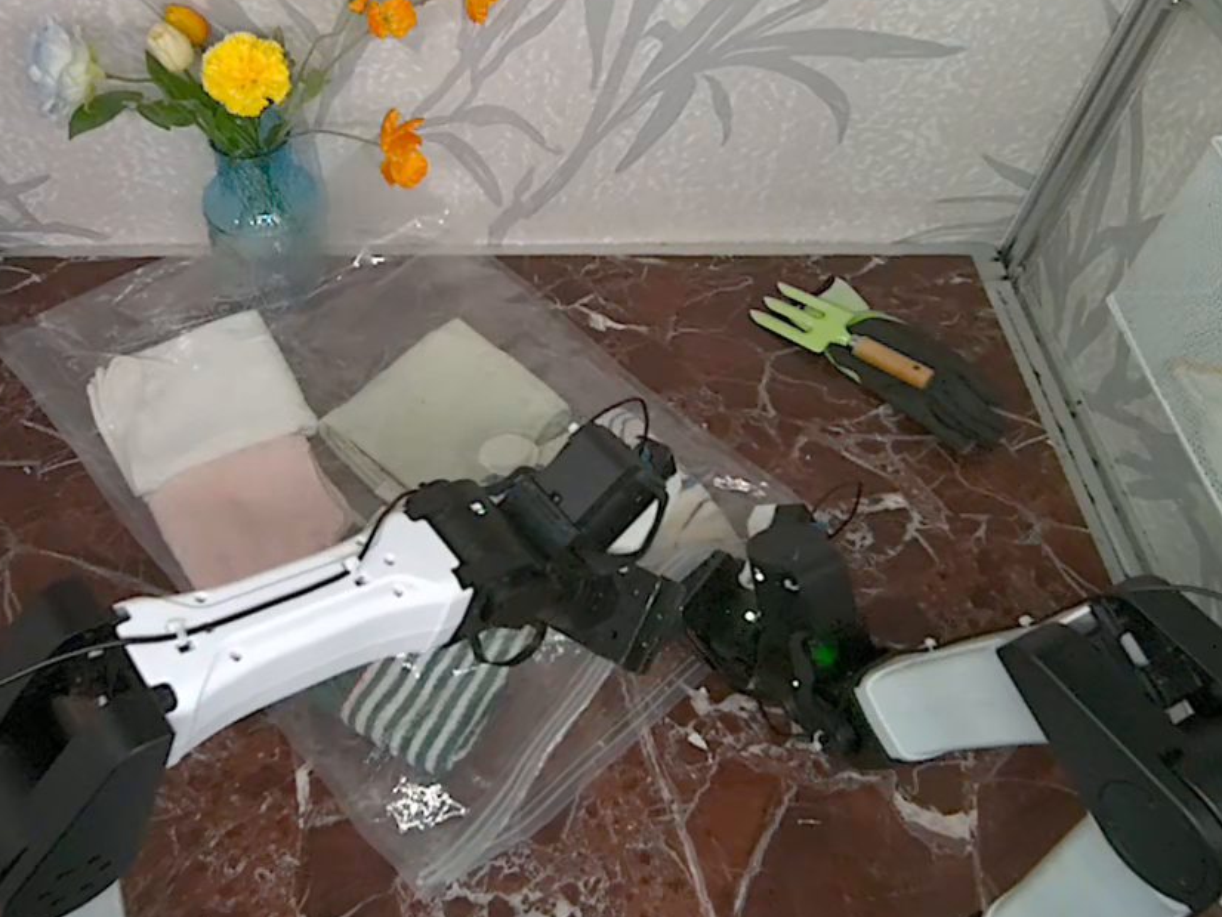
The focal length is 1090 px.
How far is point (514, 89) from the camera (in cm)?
111.5
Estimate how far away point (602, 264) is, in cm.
122.2
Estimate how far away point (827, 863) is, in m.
0.827
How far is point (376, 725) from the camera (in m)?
0.856
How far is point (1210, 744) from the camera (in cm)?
47.9
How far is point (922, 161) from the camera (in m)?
1.189
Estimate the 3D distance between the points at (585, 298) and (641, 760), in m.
0.501
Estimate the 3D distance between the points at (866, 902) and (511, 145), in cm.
76.5
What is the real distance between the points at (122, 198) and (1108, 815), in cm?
105.3
